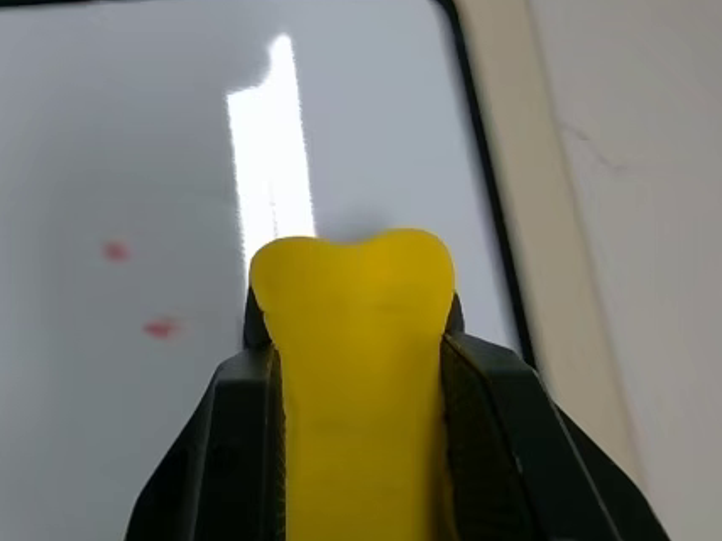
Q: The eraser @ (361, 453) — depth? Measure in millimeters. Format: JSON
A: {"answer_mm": 89}
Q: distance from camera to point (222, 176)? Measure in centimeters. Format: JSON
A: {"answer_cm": 12.6}
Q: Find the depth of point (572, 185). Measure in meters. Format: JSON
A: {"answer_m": 0.150}
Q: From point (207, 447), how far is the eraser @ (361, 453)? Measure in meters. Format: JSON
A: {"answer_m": 0.027}
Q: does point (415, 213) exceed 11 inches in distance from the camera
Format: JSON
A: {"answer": false}
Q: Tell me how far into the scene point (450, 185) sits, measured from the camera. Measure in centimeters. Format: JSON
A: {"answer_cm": 13.1}
